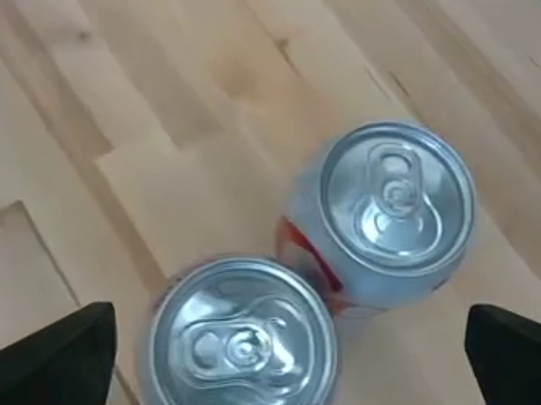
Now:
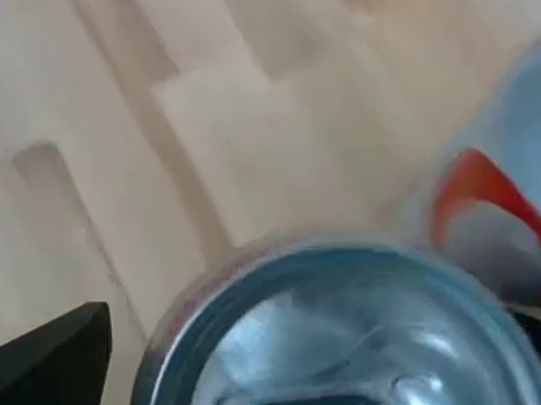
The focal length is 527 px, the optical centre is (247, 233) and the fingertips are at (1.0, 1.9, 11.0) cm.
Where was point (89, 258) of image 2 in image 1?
[54, 283]
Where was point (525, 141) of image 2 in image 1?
[304, 212]
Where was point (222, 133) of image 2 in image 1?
[147, 190]
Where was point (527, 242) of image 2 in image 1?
[311, 258]
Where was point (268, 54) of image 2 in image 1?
[176, 132]
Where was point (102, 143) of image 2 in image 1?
[59, 200]
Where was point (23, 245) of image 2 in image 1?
[2, 277]
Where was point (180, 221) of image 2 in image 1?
[120, 253]
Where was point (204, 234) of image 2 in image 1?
[138, 261]
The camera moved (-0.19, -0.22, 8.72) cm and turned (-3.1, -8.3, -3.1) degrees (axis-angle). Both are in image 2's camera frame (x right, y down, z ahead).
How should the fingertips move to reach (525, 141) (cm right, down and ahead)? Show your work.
Match in image 1: (304, 212)
Lens distortion: small
With the camera's turn undone = (304, 212) rotated by (3.1, 8.3, 3.1) degrees = (385, 188)
Disparity in x = 385 - 525 = -140 px
Pixels from centre = 385 - 247 = 138 px
Depth = (focal length * move right - pixels from centre * move ahead) / disparity = (527 * (-0.19) - 138 * 8.72) / (-140) = (-100.13 - 1203.36) / (-140) = -1303.49 / (-140) = 9.3 cm
Right of the camera = (x - centre x) * depth / focal length = (525 - 247) * 9.3 / 527 = 4.9 cm
Down from the camera = (y - centre y) * depth / focal length = (141 - 233) * 9.3 / 527 = -1.6 cm
Offset = (right, down, depth) - fingertips = (4.9, -1.6, 9.3) - (1.0, 1.9, 11.0) = (3.9, -3.5, -1.7) cm
Between the fingers? no
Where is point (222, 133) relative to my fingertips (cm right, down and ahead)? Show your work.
Match in image 1: (147, 190)
Lens distortion: small
With the camera's turn undone = (147, 190) rotated by (3.1, 8.3, 3.1) degrees = (227, 159)
Disparity in y = 159 - 133 = 26 px
Pixels from centre = 159 - 233 = -74 px
Depth = (focal length * move down - pixels from centre * move ahead) / disparity = (527 * (-0.22) - (-74) * 8.72) / 26 = (-115.94 - (-645.28)) / 26 = 529.34 / 26 = 20.4 cm
Right of the camera = (x - centre x) * depth / focal length = (222 - 247) * 20.4 / 527 = -1.0 cm
Down from the camera = (y - centre y) * depth / focal length = (133 - 233) * 20.4 / 527 = -3.9 cm
Offset = (right, down, depth) - fingertips = (-1.0, -3.9, 20.4) - (1.0, 1.9, 11.0) = (-2.0, -5.8, 9.4) cm
Between the fingers? no
